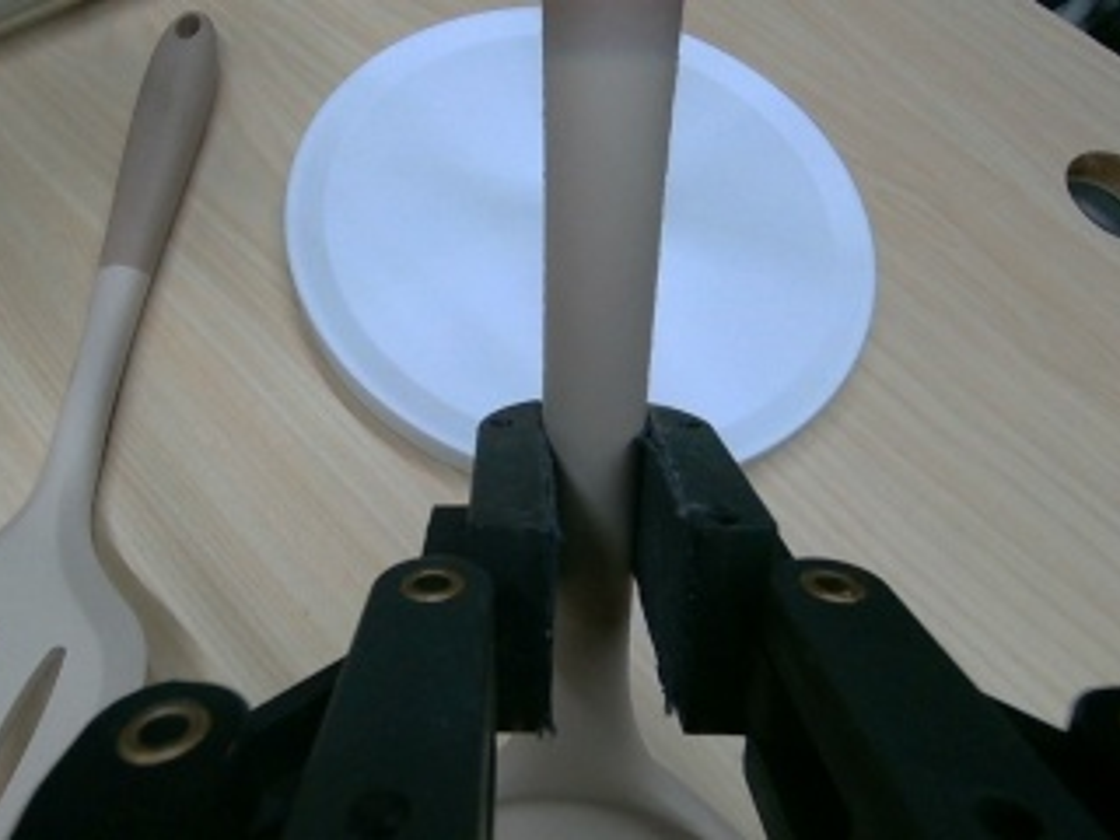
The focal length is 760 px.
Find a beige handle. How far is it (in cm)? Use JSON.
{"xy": [176, 96], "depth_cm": 26.1}
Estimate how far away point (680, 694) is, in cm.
8.0
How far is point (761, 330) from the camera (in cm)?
25.0
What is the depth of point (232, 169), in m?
0.27
